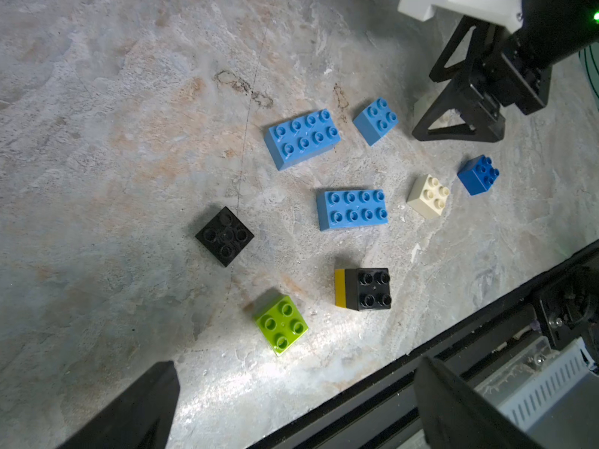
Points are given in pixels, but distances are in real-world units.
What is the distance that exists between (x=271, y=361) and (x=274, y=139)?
175 millimetres

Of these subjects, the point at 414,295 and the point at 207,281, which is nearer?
the point at 207,281

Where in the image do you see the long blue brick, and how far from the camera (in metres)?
(302,137), 0.223 metres

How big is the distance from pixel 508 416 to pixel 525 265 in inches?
6.70

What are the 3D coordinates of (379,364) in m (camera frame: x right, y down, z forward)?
(0.075, 0.124, 0.237)

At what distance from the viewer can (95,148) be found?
0.618 ft

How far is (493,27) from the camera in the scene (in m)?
0.224

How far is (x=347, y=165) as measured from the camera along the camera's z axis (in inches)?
10.33

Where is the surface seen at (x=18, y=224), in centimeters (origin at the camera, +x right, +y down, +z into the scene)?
(-18.9, 0.0, 16.5)

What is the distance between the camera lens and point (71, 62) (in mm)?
193

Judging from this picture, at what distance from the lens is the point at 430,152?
307 millimetres

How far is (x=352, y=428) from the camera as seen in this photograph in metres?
0.217

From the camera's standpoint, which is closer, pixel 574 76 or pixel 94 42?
pixel 94 42

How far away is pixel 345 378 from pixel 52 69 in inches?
13.01

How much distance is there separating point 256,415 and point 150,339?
0.098 metres

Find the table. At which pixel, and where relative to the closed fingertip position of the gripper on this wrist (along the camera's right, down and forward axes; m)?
[76,175], offset (-0.161, -0.085, 0.087)

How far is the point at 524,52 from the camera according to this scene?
0.689ft

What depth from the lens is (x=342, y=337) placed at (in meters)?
0.229

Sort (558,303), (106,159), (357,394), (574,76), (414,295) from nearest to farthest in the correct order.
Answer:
1. (106,159)
2. (357,394)
3. (414,295)
4. (558,303)
5. (574,76)
